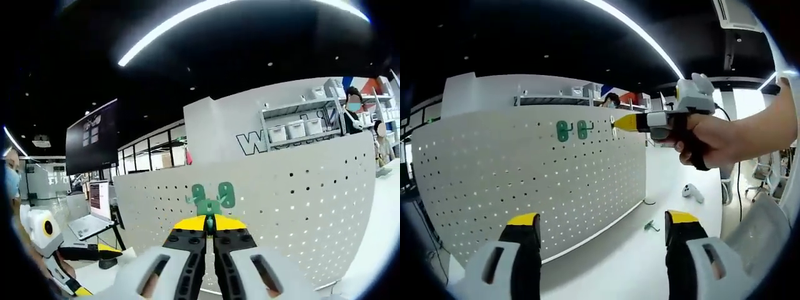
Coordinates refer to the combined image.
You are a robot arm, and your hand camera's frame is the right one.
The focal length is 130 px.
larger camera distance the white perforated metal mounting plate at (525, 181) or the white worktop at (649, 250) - The white worktop.
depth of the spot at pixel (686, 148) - 199 mm.
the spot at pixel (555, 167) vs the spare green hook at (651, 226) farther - The spare green hook at (651, 226).
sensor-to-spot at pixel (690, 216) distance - 86 mm.
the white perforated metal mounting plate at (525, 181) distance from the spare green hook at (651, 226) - 385 mm.
